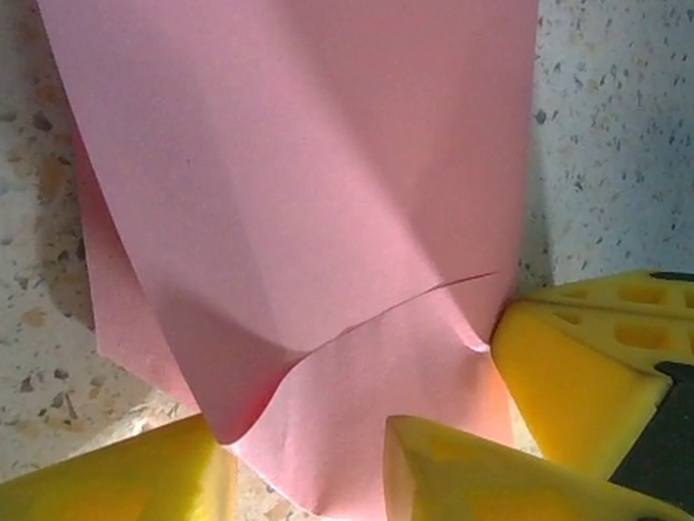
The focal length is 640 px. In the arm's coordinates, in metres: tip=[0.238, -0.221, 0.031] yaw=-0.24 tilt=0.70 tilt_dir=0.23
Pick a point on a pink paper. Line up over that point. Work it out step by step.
Pink paper: at (290, 7)
Where the gripper would land: (236, 397)
Offset right in the image ≈ 0.011 m
Offset up in the image ≈ 0.064 m
Image right, in the arm's axes = (cos(yaw), sin(yaw)) = (cos(-0.24), sin(-0.24)) = (0.971, -0.238)
Image up, in the arm's axes = (-sin(yaw), cos(yaw)) = (0.238, 0.971)
Move = offset right × image right + offset up × image up = 0.011 × (0.971, -0.238) + 0.064 × (0.238, 0.971) = (0.026, 0.060) m
Target = tip + move = (0.238, -0.221) + (0.026, 0.060) = (0.264, -0.161) m
Distance to move = √(0.026² + 0.060²) = 0.065 m
Lined up before moving (within 0.02 m)? 0.065 ≥ 0.02, so no
